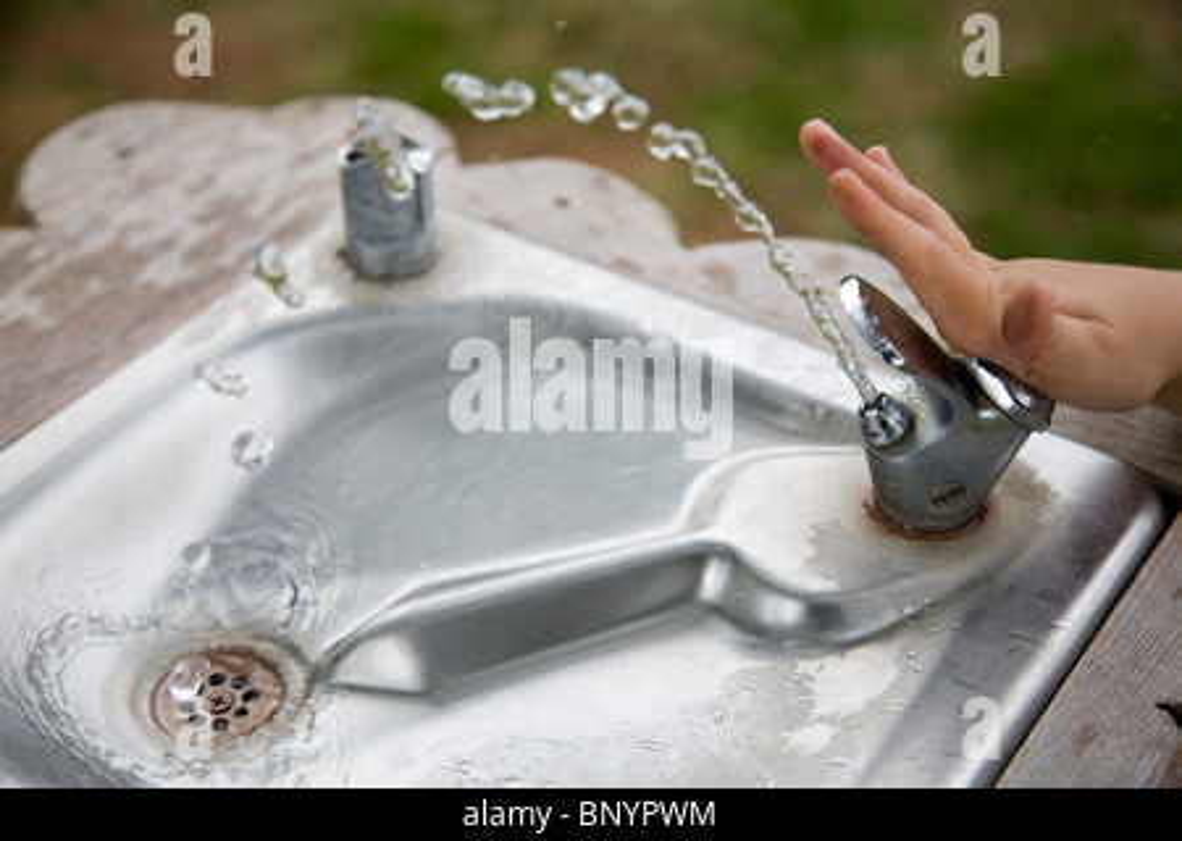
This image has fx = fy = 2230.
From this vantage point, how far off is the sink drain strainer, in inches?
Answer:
32.6
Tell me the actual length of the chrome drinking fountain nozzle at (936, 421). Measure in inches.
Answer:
3.8
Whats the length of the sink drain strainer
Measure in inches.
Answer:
2.0
